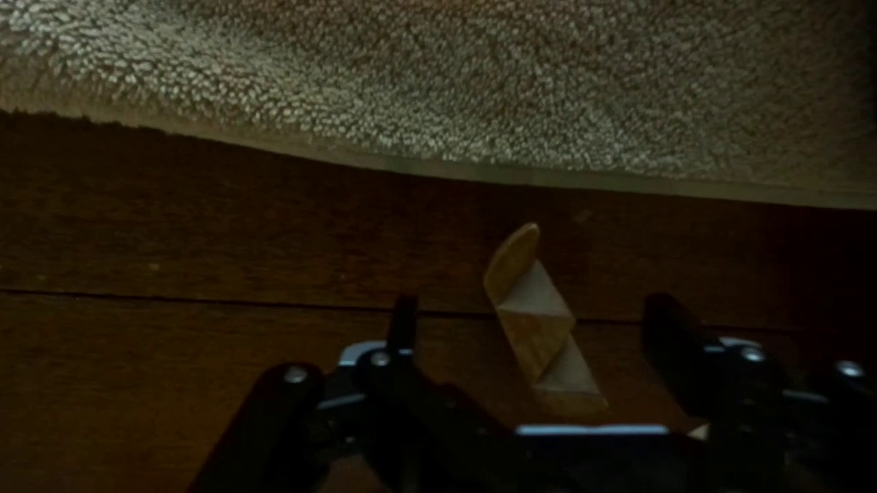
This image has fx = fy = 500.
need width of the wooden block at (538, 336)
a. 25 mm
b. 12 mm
a. 25 mm
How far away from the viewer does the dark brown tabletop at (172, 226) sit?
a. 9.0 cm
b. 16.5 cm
b. 16.5 cm
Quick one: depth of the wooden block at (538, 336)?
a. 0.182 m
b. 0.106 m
a. 0.182 m
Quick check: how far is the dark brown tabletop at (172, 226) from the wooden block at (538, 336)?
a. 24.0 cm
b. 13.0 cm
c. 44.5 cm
b. 13.0 cm
